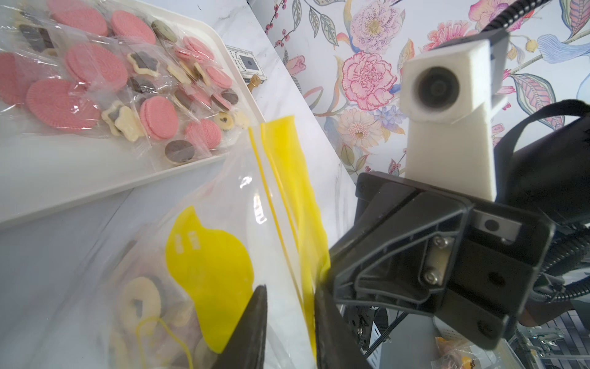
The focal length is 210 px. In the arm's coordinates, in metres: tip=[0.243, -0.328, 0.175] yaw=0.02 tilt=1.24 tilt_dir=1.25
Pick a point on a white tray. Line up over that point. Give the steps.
White tray: at (60, 171)
Spot straight below the gripper: (292, 297)
Offset right in the image ≈ -0.118 m
Offset up in the image ≈ 0.090 m
Image right, in the arm's axes = (cos(yaw), sin(yaw)) = (cos(0.02), sin(0.02)) = (1.000, 0.020)
Image up, in the arm's axes = (-sin(yaw), cos(yaw)) = (-0.020, 1.000)
Move = offset right · image right + offset up · image up = -0.118 · (1.000, 0.020) + 0.090 · (-0.020, 1.000) = (-0.120, 0.088) m
New position = tip + move = (0.243, -0.328) + (-0.120, 0.088) = (0.123, -0.240) m
Distance to move = √((-0.120)² + 0.088²) = 0.149 m
Already lined up (within 0.02 m)? 0.149 ≥ 0.02, so no
